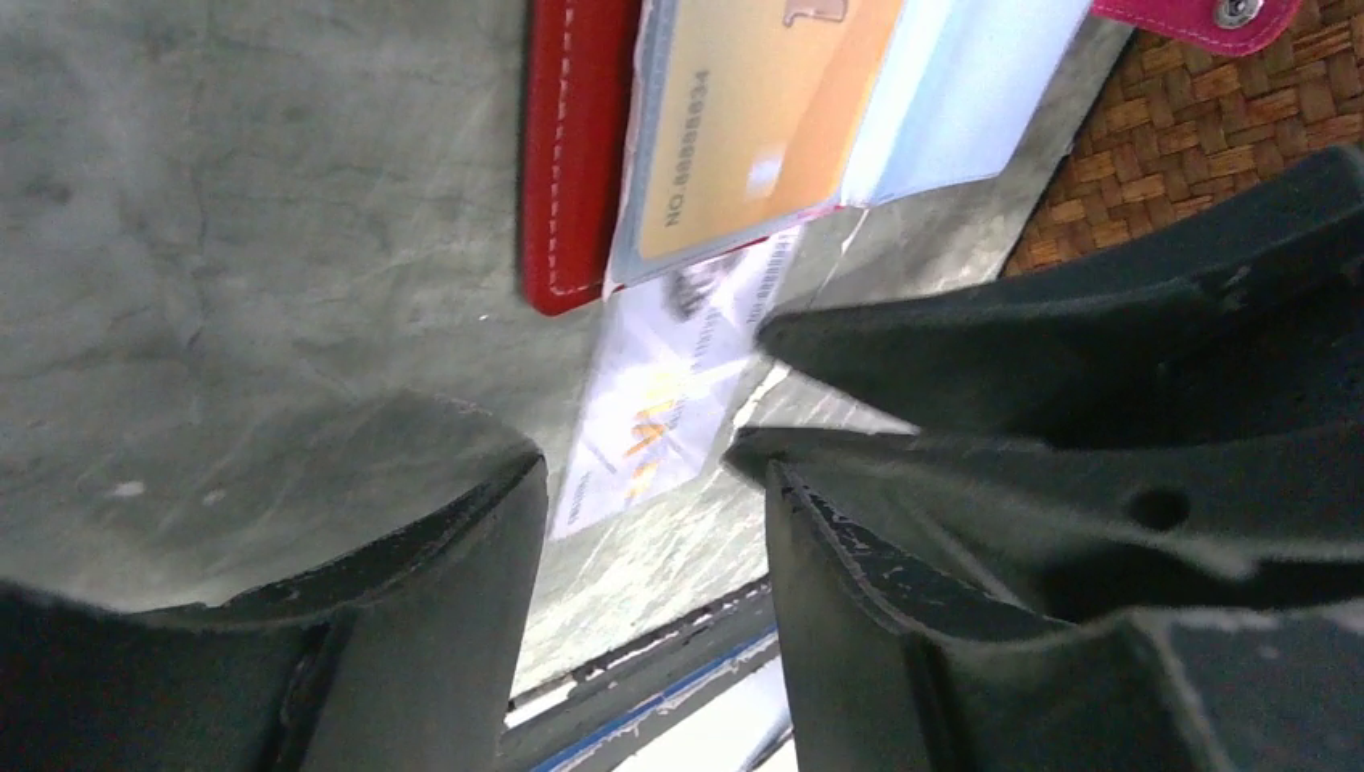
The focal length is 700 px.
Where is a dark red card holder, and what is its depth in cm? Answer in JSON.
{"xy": [584, 31], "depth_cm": 8.6}
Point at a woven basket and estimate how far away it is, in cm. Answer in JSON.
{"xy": [1200, 124], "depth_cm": 21.8}
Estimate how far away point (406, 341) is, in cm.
10.7
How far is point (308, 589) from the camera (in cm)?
7.7
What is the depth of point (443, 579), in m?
0.08
